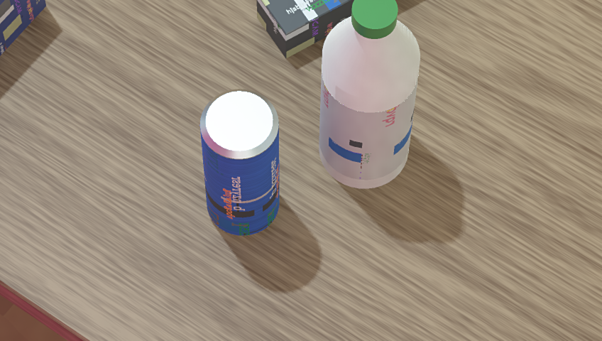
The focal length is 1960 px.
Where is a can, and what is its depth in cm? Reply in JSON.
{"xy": [241, 161], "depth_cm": 131.1}
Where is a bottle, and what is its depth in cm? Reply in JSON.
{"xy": [368, 95], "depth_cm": 131.4}
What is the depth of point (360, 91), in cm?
131.4
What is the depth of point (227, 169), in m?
1.324
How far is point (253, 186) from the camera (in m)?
1.349
